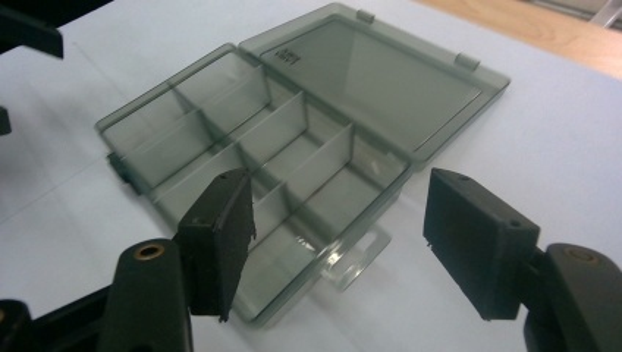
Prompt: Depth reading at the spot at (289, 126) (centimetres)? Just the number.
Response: 24.8

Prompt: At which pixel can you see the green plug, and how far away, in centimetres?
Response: not found

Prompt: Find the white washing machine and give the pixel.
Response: no white washing machine in view

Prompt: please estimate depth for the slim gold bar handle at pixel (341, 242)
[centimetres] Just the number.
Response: slim gold bar handle not visible

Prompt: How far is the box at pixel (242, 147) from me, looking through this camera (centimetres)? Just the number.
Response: 21.5

